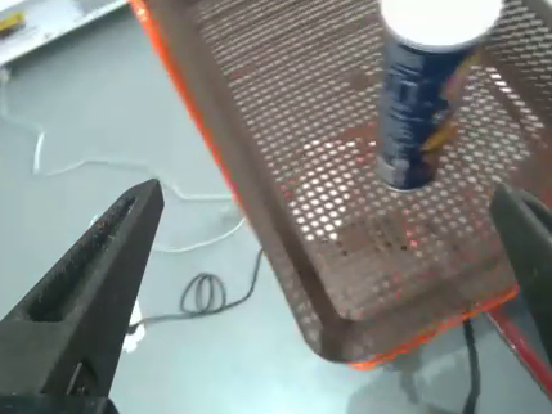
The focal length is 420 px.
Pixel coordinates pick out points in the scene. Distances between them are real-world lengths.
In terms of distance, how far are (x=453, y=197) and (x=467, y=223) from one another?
3.2 cm

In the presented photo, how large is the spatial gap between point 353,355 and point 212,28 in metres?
0.47

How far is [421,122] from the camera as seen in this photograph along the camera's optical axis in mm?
338

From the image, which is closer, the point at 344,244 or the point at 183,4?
the point at 344,244

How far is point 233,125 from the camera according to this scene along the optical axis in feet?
1.73

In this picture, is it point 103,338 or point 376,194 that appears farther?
point 376,194

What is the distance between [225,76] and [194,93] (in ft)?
0.41

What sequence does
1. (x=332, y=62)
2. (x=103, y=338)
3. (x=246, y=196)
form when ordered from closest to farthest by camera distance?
(x=103, y=338)
(x=246, y=196)
(x=332, y=62)

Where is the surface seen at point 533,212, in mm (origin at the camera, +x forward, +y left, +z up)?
(109, -67, -1)

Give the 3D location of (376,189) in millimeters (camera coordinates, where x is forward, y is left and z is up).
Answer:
(458, -109, 19)

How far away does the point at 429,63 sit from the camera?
276 mm

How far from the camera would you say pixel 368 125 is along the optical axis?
0.49 metres

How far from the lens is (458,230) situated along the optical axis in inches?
16.42

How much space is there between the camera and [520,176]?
0.43 m

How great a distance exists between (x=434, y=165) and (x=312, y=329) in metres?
0.21

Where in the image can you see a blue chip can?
(422, 99)

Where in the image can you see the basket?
[266, 176]

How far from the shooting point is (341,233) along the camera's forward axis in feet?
1.47

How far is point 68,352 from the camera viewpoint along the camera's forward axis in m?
0.08
